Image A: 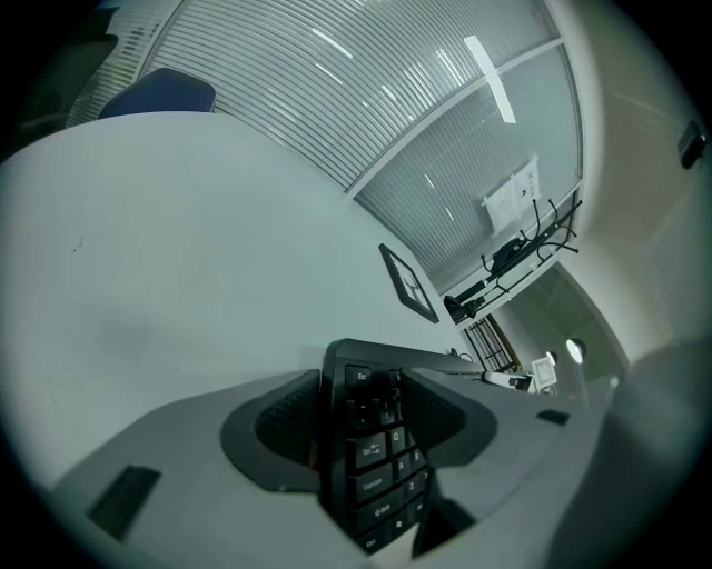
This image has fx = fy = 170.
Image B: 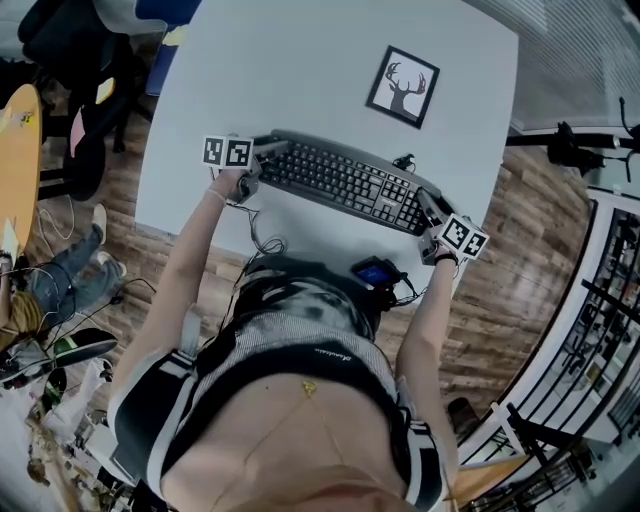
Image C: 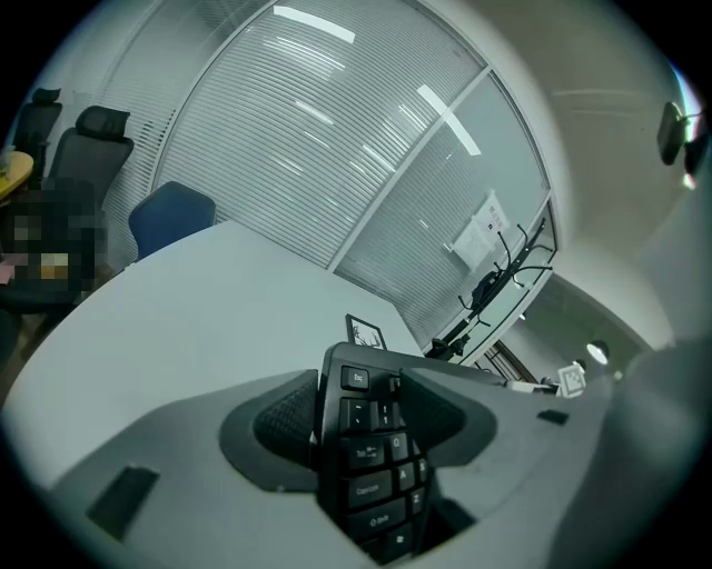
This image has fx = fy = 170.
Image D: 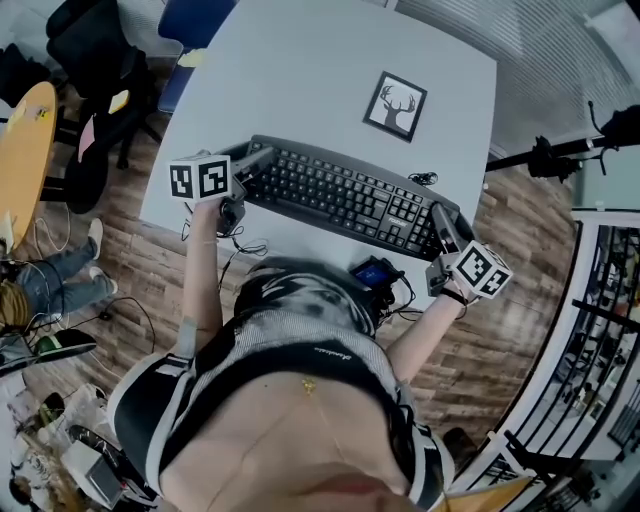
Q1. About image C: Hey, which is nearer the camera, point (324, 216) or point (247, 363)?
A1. point (247, 363)

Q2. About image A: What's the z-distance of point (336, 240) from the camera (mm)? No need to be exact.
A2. 274

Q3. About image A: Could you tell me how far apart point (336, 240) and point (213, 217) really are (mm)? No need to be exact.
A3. 184

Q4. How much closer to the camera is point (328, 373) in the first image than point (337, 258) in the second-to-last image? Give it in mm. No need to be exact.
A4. 734

